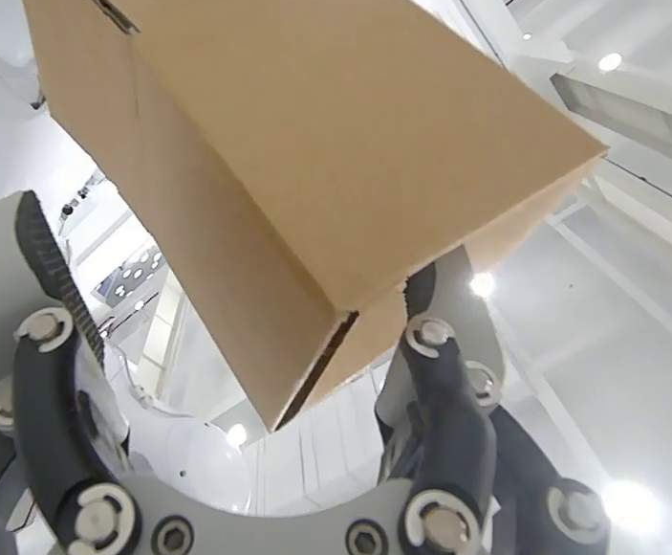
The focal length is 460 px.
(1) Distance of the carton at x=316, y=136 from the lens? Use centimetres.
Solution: 9.6 cm
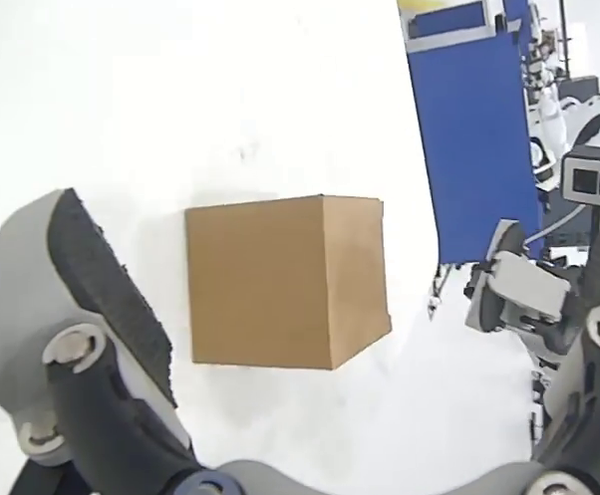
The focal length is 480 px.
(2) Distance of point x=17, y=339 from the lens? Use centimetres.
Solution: 8.2 cm
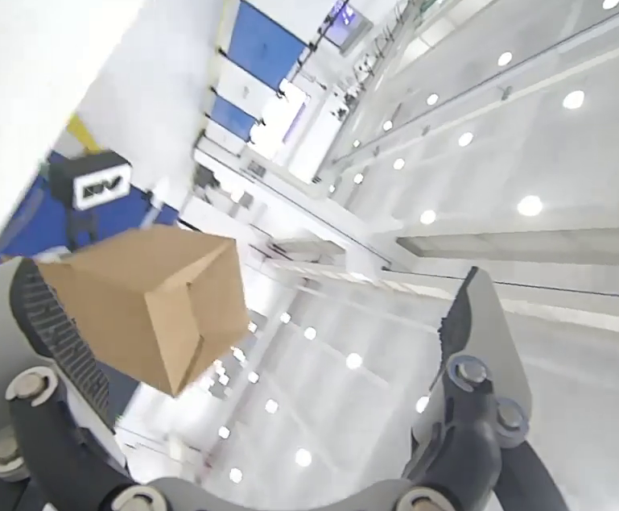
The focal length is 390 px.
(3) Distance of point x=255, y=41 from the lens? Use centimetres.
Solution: 453.7 cm
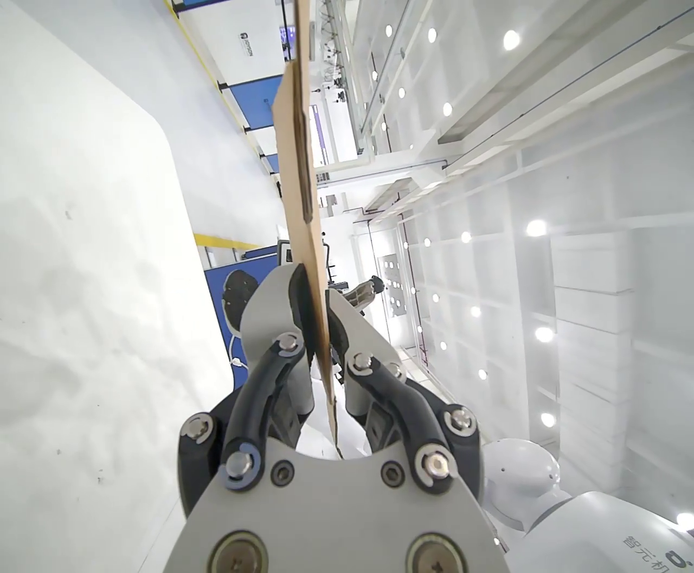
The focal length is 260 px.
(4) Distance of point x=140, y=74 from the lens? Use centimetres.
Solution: 165.3 cm
